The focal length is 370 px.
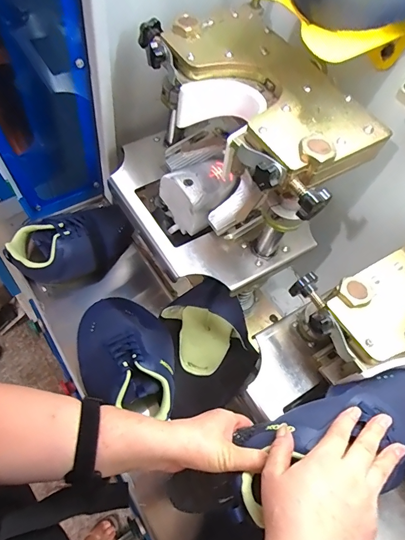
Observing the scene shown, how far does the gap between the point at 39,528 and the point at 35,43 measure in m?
0.83

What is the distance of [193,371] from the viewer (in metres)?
0.61

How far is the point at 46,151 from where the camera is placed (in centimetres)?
77.5

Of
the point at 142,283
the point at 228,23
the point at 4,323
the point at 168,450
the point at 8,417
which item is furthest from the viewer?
the point at 4,323

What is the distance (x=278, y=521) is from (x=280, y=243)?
36.0 cm

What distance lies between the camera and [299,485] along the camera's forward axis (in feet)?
1.01

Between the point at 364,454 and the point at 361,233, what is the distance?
0.35 metres

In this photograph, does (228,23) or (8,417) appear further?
(228,23)

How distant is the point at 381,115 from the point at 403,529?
48.5 cm

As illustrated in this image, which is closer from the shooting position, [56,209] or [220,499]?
[220,499]

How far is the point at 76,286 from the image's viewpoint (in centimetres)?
69.6

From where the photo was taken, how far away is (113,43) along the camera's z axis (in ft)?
1.72

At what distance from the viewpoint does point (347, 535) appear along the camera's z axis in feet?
0.95

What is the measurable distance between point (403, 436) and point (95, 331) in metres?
0.45

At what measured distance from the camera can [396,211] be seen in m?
0.55

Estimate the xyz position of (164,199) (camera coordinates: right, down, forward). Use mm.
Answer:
(-62, -106, 586)

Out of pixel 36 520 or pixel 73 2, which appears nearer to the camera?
pixel 36 520

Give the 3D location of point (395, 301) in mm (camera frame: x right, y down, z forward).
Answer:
(220, 39, 457)

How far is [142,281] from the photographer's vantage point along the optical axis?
35.27 inches

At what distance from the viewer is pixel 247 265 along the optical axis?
53.8cm

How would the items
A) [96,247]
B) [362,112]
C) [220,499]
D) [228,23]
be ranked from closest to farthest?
[220,499] → [362,112] → [228,23] → [96,247]

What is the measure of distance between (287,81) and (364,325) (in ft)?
0.97

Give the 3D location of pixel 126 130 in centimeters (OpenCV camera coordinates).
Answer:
(-14.0, -24.6, 67.8)
